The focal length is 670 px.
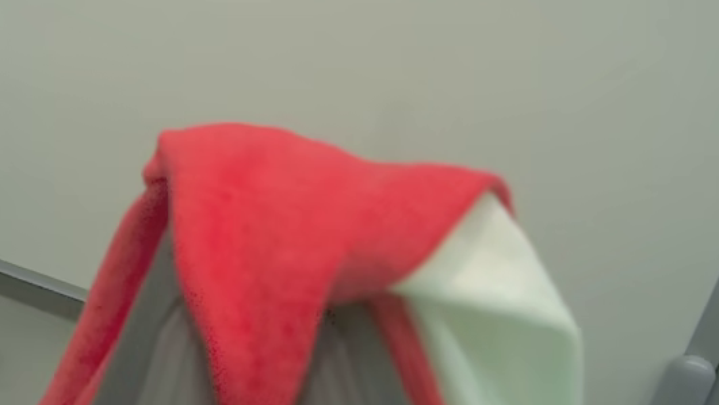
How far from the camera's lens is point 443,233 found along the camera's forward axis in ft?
0.29

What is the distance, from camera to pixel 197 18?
64.3cm

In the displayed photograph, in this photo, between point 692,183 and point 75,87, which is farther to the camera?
point 75,87

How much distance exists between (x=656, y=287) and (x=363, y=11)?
36.8 cm

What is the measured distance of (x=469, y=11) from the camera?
23.58 inches

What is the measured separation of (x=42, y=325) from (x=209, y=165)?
90.1 cm

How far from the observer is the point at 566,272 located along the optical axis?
2.276ft

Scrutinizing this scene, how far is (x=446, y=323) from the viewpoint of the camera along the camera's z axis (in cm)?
8.9

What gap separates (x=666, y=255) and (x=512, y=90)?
0.20 m

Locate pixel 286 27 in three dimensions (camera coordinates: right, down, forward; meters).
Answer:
(-0.069, -0.169, 0.633)

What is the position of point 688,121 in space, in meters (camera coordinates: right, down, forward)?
(0.272, -0.071, 0.614)

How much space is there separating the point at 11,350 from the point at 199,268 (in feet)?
2.90

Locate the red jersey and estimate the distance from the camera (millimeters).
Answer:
(268, 209), 84 millimeters

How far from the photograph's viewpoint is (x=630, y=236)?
66.8 centimetres

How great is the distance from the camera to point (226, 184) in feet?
0.29

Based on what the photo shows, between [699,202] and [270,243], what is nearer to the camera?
[270,243]

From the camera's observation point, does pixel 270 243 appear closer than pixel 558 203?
Yes

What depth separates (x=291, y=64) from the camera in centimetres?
64.9
